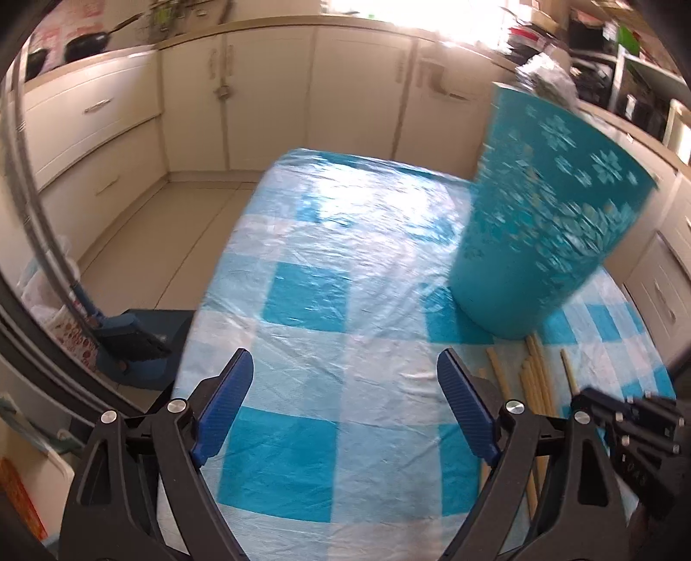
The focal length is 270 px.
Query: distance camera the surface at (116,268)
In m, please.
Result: 0.714
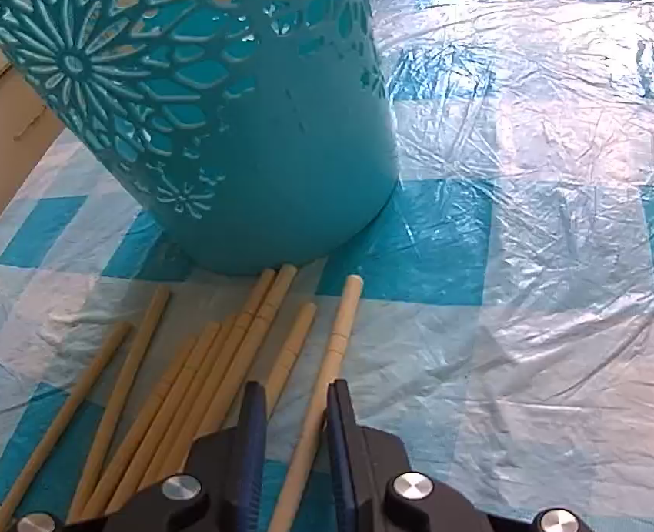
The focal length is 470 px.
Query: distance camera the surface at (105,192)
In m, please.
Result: 0.250
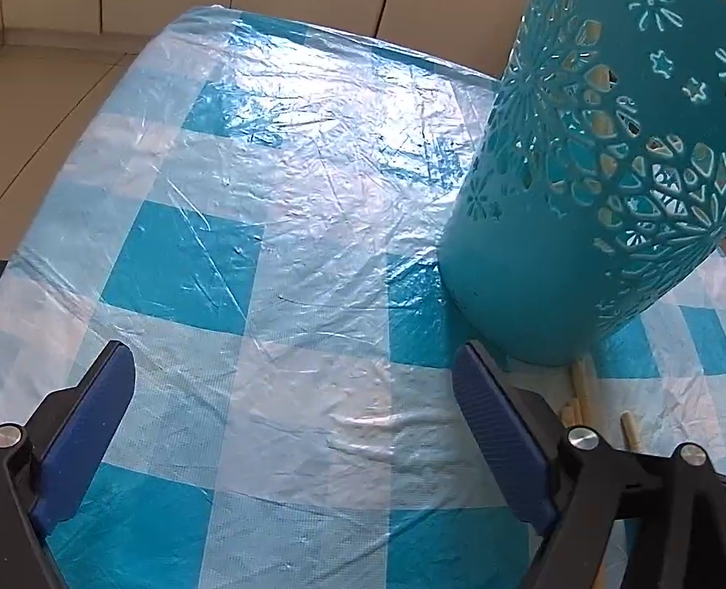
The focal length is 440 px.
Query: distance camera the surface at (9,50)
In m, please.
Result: 0.834
